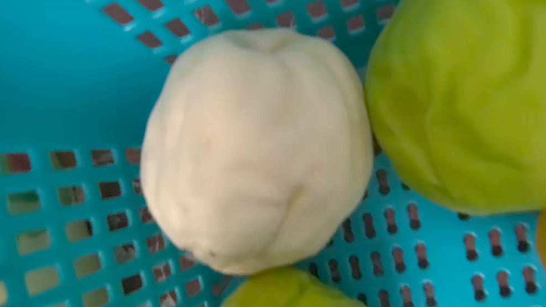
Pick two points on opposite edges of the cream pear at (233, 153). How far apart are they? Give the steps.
Actual size ≈ 6.5 cm
Opposite edges: (140, 171), (369, 128)
Size in pixels = √((369 − 140)² + (171 − 128)²) = 233 px
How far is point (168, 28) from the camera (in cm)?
11.8
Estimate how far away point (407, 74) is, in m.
0.093
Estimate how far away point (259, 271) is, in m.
0.121
